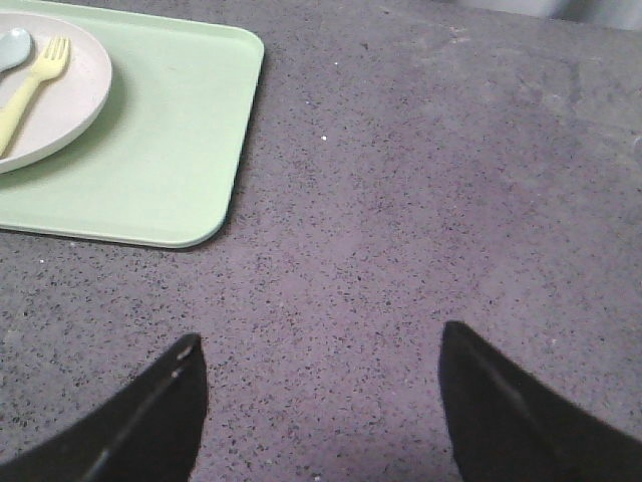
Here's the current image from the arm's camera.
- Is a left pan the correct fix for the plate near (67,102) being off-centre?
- yes
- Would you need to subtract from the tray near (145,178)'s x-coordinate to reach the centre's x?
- no
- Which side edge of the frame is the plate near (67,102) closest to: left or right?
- left
